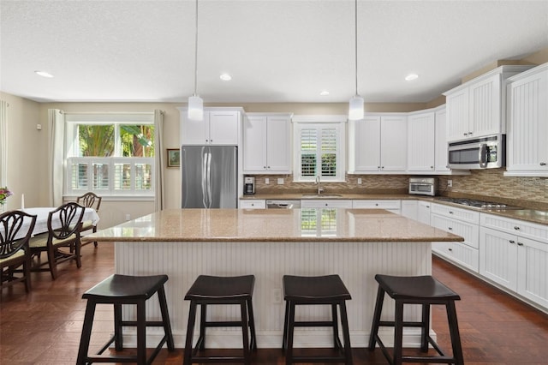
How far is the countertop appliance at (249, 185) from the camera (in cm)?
487.5
